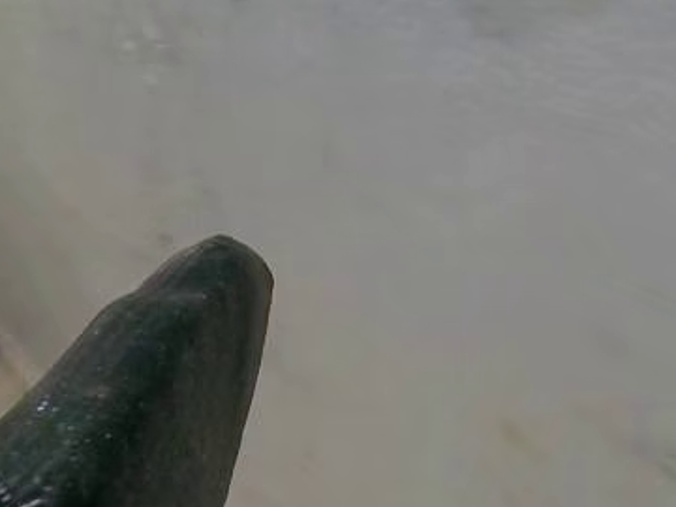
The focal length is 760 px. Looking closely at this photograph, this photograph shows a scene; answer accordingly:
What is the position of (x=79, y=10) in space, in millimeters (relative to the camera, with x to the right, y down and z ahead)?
(-166, -158, 516)

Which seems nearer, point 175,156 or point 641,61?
point 641,61

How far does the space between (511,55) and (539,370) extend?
0.384 feet

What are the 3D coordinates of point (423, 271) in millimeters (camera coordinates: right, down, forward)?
(35, 7, 314)

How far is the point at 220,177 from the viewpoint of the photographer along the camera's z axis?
0.44m

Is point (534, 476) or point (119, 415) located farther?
point (534, 476)

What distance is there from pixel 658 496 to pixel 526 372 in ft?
0.21

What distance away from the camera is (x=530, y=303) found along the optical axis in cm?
26.7

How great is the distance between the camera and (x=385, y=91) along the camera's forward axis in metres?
0.29

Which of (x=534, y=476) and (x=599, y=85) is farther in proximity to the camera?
(x=534, y=476)

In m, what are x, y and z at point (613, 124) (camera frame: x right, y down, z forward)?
(0.079, -0.037, 0.210)

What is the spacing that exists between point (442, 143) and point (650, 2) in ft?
0.33

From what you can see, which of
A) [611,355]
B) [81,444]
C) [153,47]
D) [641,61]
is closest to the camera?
[81,444]

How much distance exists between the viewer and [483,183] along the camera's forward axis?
264 mm

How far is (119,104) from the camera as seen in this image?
524mm

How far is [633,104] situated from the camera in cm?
20.2

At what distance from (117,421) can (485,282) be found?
0.23m

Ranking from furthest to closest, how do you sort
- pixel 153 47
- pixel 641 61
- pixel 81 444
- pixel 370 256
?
1. pixel 153 47
2. pixel 370 256
3. pixel 641 61
4. pixel 81 444

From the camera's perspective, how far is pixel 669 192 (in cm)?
20.3

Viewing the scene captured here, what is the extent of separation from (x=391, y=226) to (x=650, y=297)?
12.5 cm

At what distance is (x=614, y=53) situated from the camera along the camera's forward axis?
0.660ft

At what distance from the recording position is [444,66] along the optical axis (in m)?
0.26
